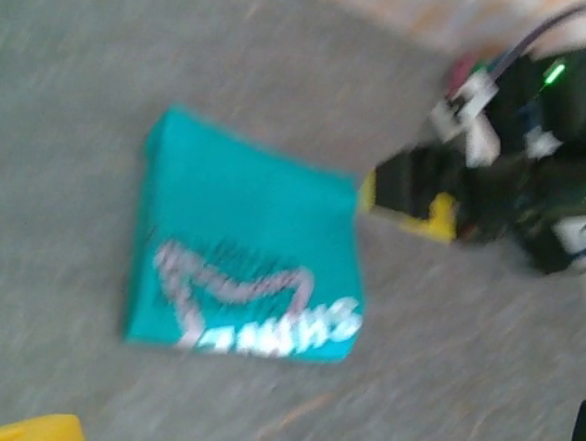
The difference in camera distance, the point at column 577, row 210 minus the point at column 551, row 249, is -31.8 centimeters.
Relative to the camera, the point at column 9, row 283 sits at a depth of 35.0 centimeters.
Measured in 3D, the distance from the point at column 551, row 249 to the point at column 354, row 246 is 35.2 centimeters.
